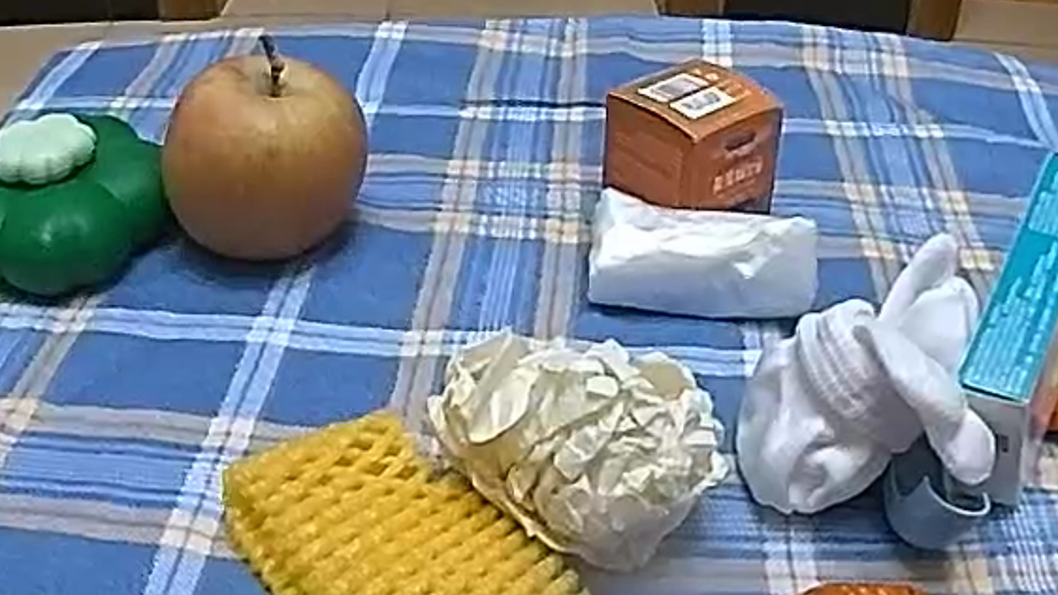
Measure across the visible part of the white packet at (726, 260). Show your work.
True span: about 7.0 cm
Endpoints: (592, 245), (816, 271)
Span in pixels = sqrt((816 - 592)^2 + (271 - 245)^2) = 226 px
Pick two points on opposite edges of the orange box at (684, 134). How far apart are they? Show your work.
True span: about 5.9 cm
Endpoints: (605, 129), (778, 140)
Span in pixels = sqrt((778 - 605)^2 + (140 - 129)^2) = 173 px
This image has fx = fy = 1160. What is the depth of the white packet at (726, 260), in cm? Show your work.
Depth = focal length * true span / span in pixels = 1160 * 7.0 / 226 = 35.9 cm
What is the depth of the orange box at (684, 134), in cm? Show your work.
Depth = focal length * true span / span in pixels = 1160 * 5.9 / 173 = 39.6 cm
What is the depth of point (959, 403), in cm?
26.0
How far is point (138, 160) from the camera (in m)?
0.377
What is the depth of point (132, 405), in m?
0.310
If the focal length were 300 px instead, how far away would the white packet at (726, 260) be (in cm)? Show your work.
Depth = focal length * true span / span in pixels = 300 * 7.0 / 226 = 9.3 cm
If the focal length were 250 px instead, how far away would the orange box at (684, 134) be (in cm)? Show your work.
Depth = focal length * true span / span in pixels = 250 * 5.9 / 173 = 8.5 cm
